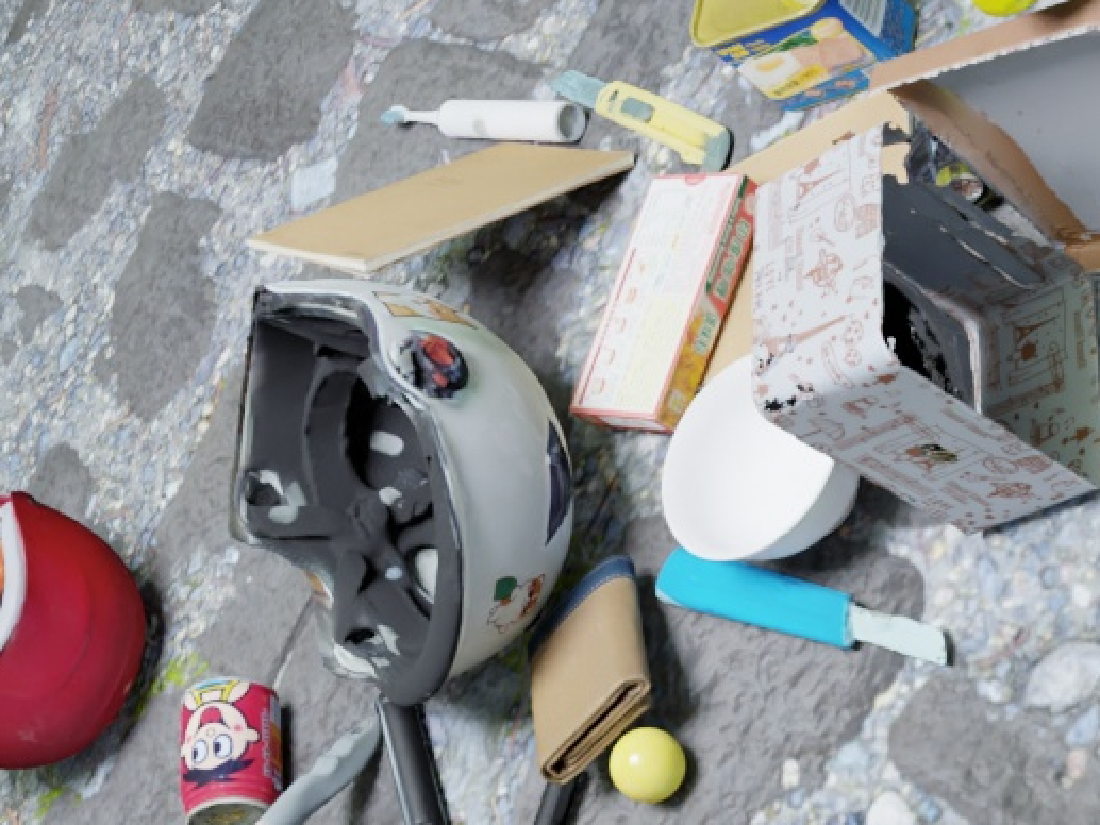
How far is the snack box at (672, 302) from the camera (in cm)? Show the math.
Opposite edges: (718, 172), (623, 428)
Real size ≈ 16.1 cm
Size in pixels = √((718 - 623)² + (428 - 172)²) = 273 px
Focal length ≈ 1950 px
Distance from the camera = focal length · real size / size in pixels = 1950 · 16.1 / 273 = 115.0 cm
